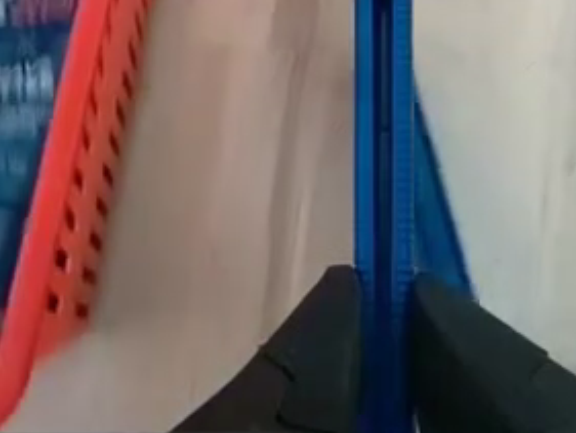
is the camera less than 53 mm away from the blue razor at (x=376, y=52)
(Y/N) N
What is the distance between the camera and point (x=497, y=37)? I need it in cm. That's 15.8 cm.
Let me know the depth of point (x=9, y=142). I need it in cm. The depth is 12.8 cm.
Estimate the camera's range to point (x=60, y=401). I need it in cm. About 14.5 cm from the camera.
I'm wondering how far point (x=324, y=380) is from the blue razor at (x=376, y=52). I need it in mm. ~59 mm
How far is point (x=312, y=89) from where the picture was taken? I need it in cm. Roughly 15.7 cm.
